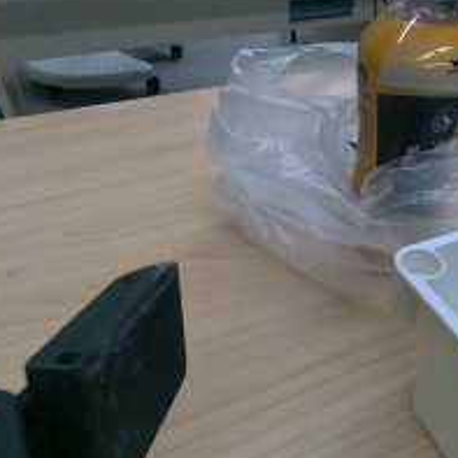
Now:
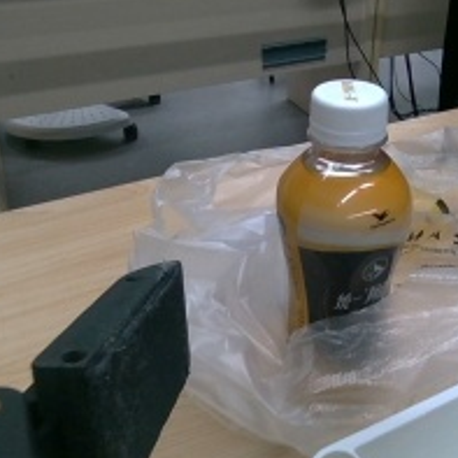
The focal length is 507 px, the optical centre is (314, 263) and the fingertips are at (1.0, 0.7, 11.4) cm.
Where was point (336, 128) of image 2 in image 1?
out of view
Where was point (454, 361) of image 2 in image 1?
out of view
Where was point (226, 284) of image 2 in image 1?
[302, 139]
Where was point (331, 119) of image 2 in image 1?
out of view
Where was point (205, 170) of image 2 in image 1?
[271, 59]
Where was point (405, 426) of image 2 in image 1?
out of view
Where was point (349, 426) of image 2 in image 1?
[427, 234]
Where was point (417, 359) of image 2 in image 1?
out of view
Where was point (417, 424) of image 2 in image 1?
out of view
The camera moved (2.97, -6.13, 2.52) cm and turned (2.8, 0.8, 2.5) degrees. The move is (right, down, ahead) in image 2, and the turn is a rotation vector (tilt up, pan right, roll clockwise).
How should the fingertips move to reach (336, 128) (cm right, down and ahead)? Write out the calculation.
Match in image 1: out of view, so can't triangulate
Depth by eye ≈ 18.8 cm
Right of the camera = (x - centre x) · depth / focal length = (336 - 314) · 18.8 / 507 = 0.8 cm
Down from the camera = (y - centre y) · depth / focal length = (128 - 263) · 18.8 / 507 = -5.0 cm
From the fingertips = (right, down, depth) - fingertips = (0.8, -5.0, 18.8) - (1.0, 0.7, 11.4) = (-0.2, -5.7, 7.4) cm
Would the fingertips close on that exact spot? no
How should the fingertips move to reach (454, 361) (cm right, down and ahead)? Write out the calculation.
Match in image 1: out of view, so can't triangulate
Depth by eye ≈ 19.3 cm
Right of the camera = (x - centre x) · depth / focal length = (454 - 314) · 19.3 / 507 = 5.3 cm
Down from the camera = (y - centre y) · depth / focal length = (361 - 263) · 19.3 / 507 = 3.7 cm
From the fingertips = (right, down, depth) - fingertips = (5.3, 3.7, 19.3) - (1.0, 0.7, 11.4) = (4.3, 3.0, 7.9) cm
Would the fingertips close on that exact spot? no
